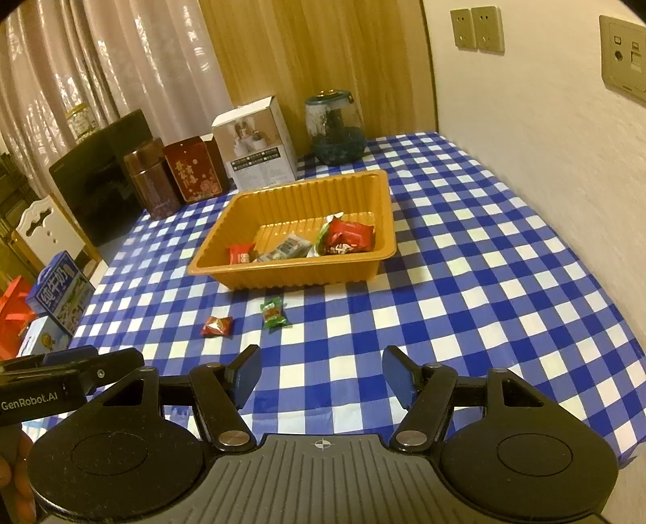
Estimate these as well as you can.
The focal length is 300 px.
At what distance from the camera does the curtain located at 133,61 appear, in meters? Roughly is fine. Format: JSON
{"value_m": 1.03}
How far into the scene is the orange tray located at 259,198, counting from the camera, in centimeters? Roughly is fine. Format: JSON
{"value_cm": 50}
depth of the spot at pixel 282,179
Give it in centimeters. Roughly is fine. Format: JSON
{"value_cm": 63}
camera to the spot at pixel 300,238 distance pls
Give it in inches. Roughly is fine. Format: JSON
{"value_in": 17}
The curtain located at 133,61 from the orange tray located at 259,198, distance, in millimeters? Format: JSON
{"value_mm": 1418}
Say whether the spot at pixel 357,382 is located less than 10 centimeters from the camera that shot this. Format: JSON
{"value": false}
